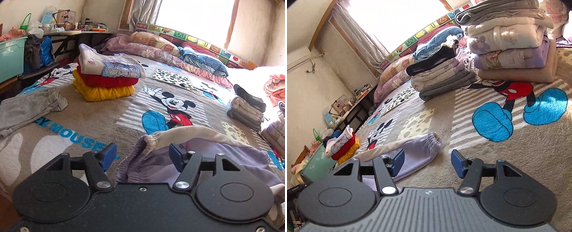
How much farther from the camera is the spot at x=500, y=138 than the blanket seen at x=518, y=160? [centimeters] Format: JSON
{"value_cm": 5.0}
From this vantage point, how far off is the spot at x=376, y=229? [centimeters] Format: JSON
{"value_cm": 3.2}
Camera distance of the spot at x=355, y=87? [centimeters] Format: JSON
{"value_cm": 218.5}
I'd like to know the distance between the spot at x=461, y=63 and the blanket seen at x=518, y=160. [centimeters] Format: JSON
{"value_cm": 34.1}
